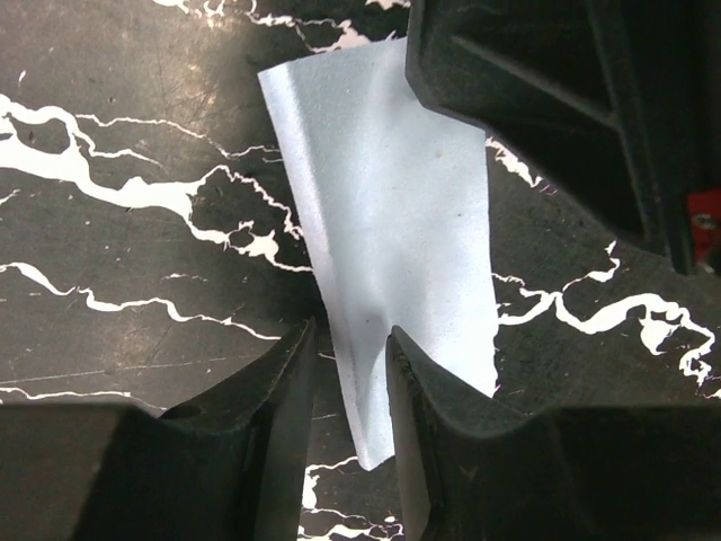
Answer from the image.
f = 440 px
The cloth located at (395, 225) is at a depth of 143 millimetres.
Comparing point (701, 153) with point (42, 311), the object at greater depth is point (42, 311).
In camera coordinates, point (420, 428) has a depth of 65 millimetres.
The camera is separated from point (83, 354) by 143 millimetres.
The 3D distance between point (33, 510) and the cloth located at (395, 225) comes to 123 millimetres.
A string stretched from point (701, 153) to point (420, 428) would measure 51 millimetres.
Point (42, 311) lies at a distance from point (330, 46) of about 118 millimetres.
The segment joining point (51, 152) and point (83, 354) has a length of 65 millimetres.
